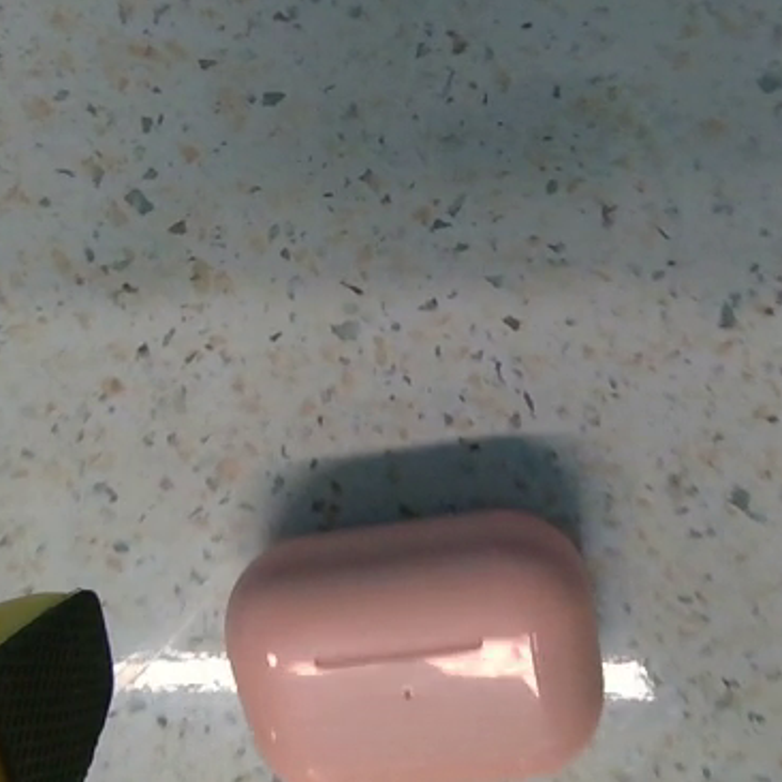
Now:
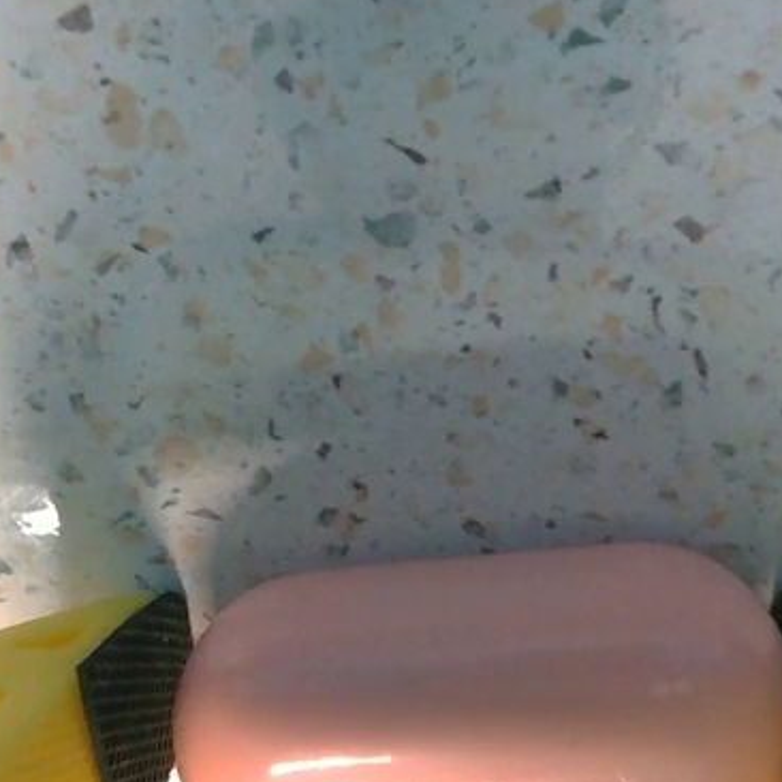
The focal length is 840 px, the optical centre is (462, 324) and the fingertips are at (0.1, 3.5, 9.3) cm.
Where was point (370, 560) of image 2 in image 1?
[343, 526]
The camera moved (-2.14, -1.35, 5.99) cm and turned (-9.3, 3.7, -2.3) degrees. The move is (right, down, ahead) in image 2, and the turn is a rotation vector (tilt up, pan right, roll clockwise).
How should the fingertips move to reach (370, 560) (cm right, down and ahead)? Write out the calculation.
Match in image 1: (343, 526)
Lens distortion: small
Corrected for the turn = (343, 526) rotated by (9.3, -3.7, 2.3) degrees = (285, 382)
Shift in y = 382 − 560 = -178 px
Pixels from centre = 382 − 324 = 58 px
Depth = (focal length × move down − pixels from centre × move ahead) ÷ shift = (840 × (-1.35) − 58 × 5.99) ÷ (-178) = (-1134 − 347.42) ÷ (-178) = -1481.42 ÷ (-178) = 8.3 cm
Right of the camera = (x − centre x) × depth ÷ focal length = (370 − 462) × 8.3 ÷ 840 = -0.9 cm
Down from the camera = (y − centre y) × depth ÷ focal length = (560 − 324) × 8.3 ÷ 840 = 2.3 cm
From the fingertips = (right, down, depth) − fingertips = (-0.9, 2.3, 8.3) − (0.1, 3.5, 9.3) = (-1.0, -1.2, -1.0) cm
Is that point where the fingertips would close? maybe
